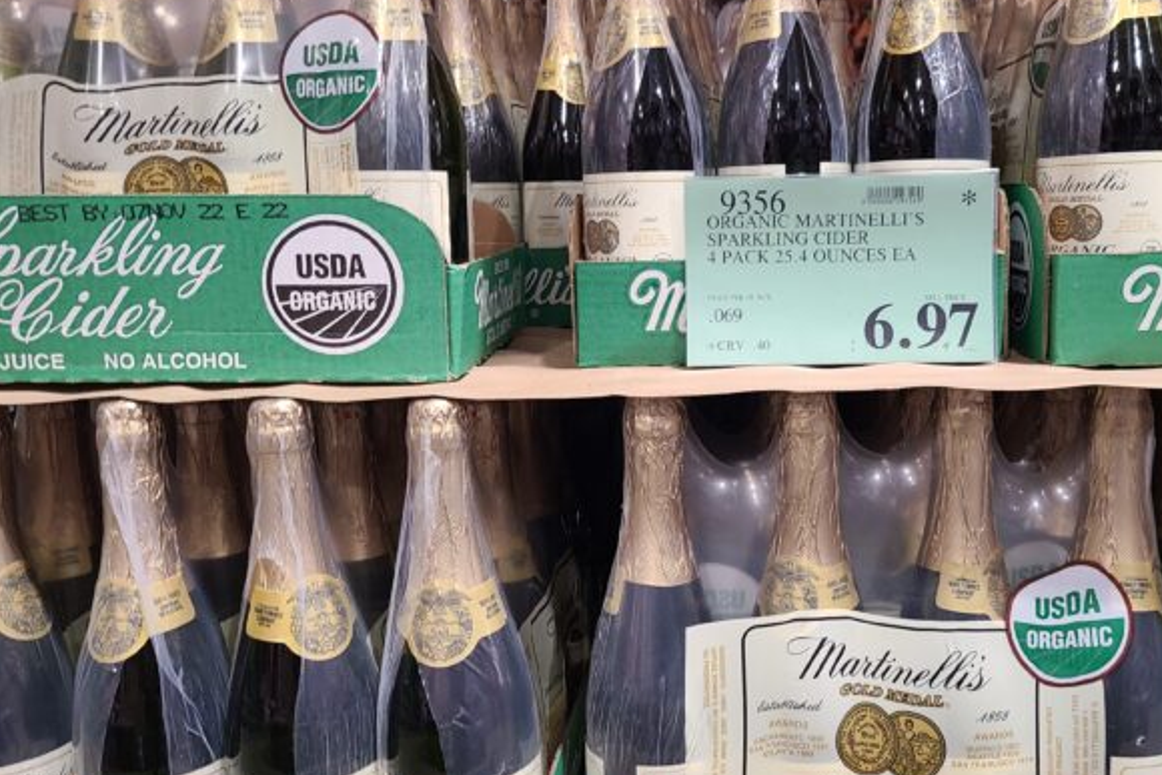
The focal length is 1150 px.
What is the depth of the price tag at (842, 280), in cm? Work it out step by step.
Opposite edges: (684, 270), (997, 266)
True size ≈ 18.3 cm
Size in pixels = √((997 - 684)² + (270 - 266)²) = 313 px
Depth = focal length × true size / size in pixels = 1150 × 18.3 / 313 = 67.2 cm
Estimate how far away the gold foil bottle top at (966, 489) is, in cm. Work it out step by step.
Opposite edges: (962, 390), (962, 577)
True size ≈ 10.3 cm
Size in pixels = 577 - 390 = 187 px
Depth = focal length × true size / size in pixels = 1150 × 10.3 / 187 = 63.3 cm
